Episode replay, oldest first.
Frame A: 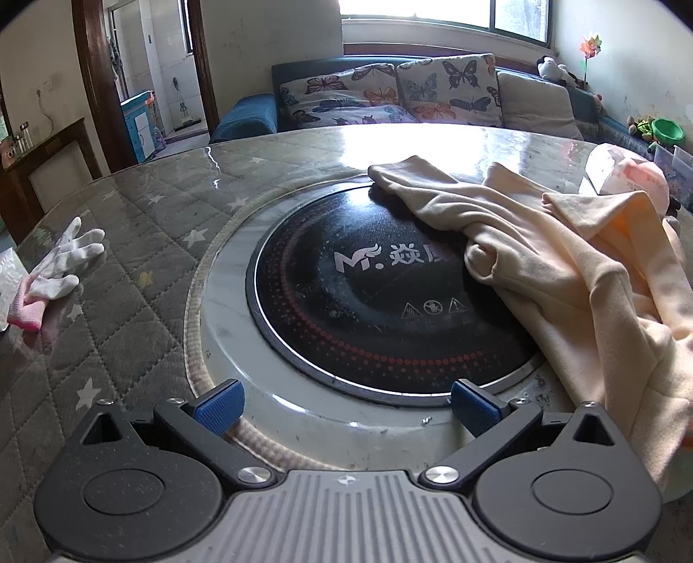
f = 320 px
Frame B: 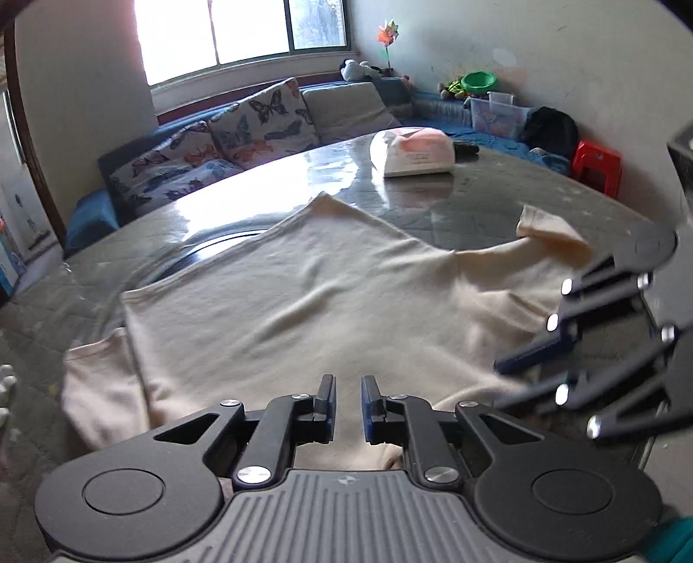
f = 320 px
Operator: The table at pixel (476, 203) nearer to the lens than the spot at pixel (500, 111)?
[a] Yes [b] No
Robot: [a] Yes
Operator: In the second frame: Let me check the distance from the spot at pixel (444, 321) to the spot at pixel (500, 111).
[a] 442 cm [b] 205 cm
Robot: [b] 205 cm
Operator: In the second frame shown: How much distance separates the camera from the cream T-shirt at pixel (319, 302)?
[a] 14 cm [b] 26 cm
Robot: [b] 26 cm
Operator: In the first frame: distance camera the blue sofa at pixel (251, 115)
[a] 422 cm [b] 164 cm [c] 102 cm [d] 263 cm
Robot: [c] 102 cm
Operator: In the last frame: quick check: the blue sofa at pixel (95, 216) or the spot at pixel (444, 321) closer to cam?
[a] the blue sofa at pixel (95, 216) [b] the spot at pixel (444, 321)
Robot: [b] the spot at pixel (444, 321)
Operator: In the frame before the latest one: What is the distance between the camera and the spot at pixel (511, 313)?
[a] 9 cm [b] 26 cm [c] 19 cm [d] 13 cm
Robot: [c] 19 cm
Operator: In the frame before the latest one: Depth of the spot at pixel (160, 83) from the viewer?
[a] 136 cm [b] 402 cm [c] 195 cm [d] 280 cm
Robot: [d] 280 cm
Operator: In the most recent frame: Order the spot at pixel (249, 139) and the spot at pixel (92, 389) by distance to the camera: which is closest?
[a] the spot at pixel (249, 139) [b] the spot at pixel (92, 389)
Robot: [b] the spot at pixel (92, 389)
